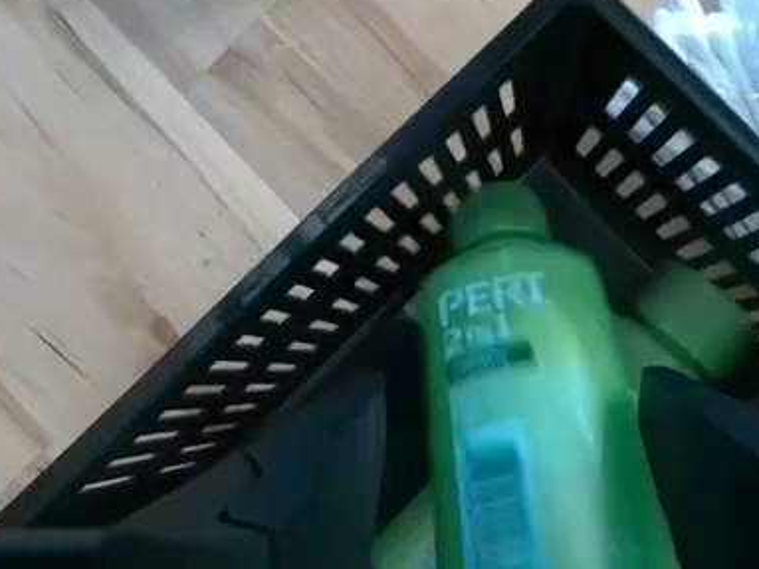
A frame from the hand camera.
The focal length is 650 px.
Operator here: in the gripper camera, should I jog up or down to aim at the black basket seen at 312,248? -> Up.
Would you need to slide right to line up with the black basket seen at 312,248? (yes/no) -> No.
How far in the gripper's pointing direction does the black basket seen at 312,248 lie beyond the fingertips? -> 10 millimetres.
